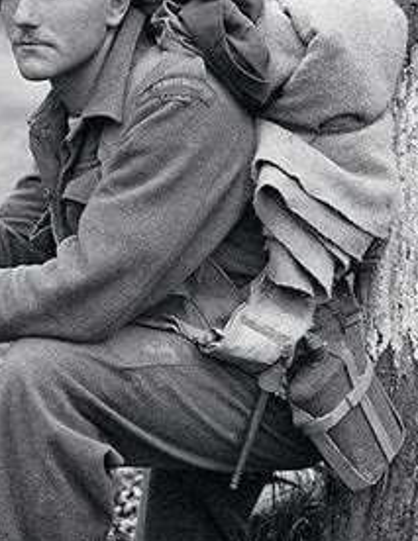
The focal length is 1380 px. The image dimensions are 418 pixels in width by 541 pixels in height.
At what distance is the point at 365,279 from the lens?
3.61m

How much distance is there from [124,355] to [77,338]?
0.13 metres

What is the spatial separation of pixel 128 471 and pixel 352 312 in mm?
2286

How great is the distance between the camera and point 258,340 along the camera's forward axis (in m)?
3.32

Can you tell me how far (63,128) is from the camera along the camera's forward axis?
3.64 meters

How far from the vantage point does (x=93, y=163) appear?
353cm

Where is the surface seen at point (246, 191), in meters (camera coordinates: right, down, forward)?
(0.09, -0.19, 3.35)

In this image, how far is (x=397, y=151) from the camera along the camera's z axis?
3.55 meters

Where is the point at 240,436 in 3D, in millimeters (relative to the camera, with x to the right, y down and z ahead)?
(78, 416, 3497)

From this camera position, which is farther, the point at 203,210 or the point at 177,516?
the point at 177,516

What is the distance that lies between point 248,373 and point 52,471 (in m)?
0.55

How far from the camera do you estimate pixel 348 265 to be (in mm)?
3388

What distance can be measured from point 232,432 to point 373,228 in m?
0.62

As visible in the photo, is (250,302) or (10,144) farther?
(10,144)

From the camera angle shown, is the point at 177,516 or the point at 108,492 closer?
the point at 108,492

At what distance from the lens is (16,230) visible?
4.02m

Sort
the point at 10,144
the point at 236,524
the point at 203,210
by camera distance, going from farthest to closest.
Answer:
the point at 10,144 > the point at 236,524 > the point at 203,210

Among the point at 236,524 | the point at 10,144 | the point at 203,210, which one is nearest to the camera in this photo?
the point at 203,210

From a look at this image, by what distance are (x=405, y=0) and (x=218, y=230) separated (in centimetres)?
78

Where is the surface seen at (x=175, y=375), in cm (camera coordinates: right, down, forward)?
(-8, 26, 338)

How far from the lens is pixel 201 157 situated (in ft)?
10.6

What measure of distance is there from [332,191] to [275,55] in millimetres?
351

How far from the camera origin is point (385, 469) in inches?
141
